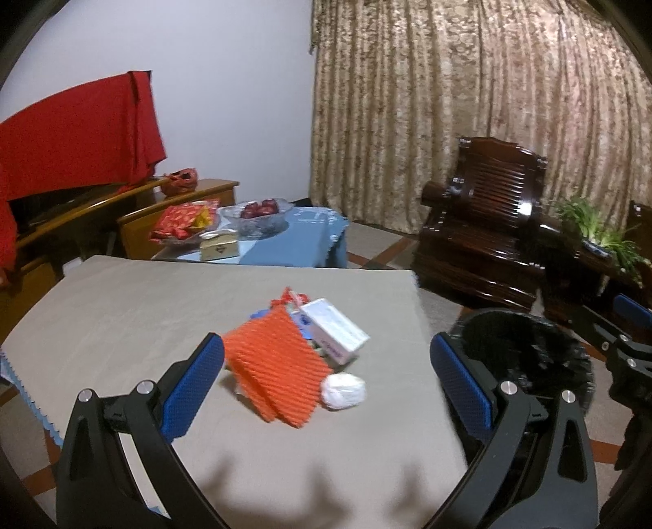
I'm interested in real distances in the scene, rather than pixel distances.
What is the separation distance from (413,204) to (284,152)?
134.2cm

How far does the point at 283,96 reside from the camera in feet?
6.526

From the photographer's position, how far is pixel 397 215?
2291 mm

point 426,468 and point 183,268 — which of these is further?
point 183,268

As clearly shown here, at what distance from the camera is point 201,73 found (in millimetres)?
1277

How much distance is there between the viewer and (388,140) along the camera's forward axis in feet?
6.713

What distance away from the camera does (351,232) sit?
229.4 cm

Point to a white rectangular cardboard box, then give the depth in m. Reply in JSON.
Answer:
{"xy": [334, 330], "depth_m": 0.358}

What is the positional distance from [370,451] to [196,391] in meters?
0.279

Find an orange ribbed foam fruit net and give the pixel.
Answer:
(275,370)

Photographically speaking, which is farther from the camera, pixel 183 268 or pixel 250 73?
pixel 250 73

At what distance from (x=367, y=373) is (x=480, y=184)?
172.8 centimetres

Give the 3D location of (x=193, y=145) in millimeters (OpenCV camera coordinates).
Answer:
(-1024, -925, 1525)

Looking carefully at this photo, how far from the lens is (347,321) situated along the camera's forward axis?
388 millimetres

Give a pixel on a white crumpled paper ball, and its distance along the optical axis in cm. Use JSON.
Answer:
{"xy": [342, 391], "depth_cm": 31.3}

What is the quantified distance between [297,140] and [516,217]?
2142mm

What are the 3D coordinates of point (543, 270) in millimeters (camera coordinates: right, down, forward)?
(1105, 17, 943)

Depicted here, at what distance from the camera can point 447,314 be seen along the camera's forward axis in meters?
1.246

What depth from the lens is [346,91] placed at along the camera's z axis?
2041 millimetres

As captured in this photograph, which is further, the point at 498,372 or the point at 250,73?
the point at 250,73
